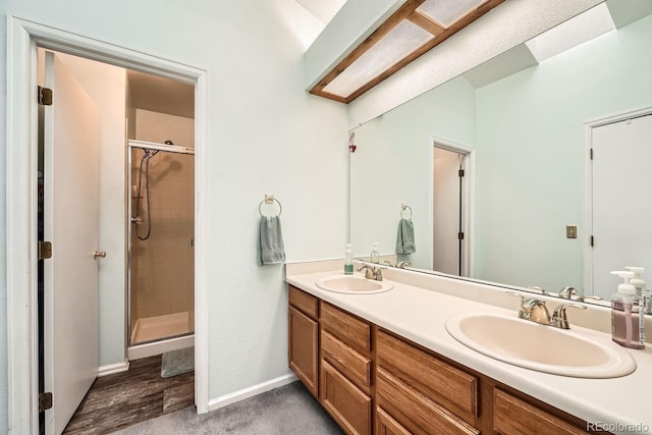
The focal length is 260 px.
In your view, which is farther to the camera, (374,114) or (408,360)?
(374,114)

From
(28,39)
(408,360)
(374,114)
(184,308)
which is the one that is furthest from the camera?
(184,308)

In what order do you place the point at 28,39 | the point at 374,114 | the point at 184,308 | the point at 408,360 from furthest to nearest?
the point at 184,308
the point at 374,114
the point at 28,39
the point at 408,360

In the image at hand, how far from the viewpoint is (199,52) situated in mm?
1575

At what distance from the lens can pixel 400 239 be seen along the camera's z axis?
1799mm

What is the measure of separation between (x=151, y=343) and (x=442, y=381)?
245 centimetres

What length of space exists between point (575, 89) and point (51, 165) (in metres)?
2.40

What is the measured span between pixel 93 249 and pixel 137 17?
58.5 inches

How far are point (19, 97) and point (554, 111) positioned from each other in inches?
91.1

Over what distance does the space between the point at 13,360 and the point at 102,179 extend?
1.27 meters

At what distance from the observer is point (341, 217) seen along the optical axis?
213cm

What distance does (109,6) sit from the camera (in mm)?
1342

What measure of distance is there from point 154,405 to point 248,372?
59 cm

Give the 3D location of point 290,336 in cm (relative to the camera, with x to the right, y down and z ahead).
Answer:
(-25, 84, 185)

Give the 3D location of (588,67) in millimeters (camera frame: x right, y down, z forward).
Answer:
(1000, -571, 1000)

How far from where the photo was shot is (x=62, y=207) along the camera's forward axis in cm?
142

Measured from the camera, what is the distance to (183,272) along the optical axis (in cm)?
297

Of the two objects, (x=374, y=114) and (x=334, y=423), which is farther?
(x=374, y=114)

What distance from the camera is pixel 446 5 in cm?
123

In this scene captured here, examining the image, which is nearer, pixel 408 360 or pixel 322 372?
pixel 408 360

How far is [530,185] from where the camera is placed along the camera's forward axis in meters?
1.16

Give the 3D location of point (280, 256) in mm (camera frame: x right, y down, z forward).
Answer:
(-304, 260, 1759)

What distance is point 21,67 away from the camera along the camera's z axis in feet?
3.84
